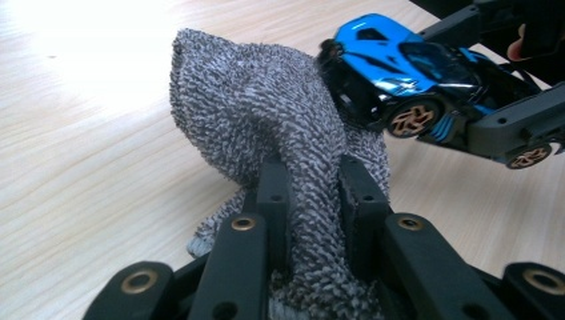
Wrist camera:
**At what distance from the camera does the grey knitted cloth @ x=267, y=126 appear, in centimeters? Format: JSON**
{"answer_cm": 9.5}

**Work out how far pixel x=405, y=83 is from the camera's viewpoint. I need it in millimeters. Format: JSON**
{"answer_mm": 115}

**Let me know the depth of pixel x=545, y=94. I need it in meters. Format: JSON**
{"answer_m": 0.118}

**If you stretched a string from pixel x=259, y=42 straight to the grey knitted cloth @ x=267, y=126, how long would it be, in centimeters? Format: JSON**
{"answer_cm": 22.7}

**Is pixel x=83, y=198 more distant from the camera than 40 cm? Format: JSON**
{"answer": false}

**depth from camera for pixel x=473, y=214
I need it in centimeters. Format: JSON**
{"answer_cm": 22.8}

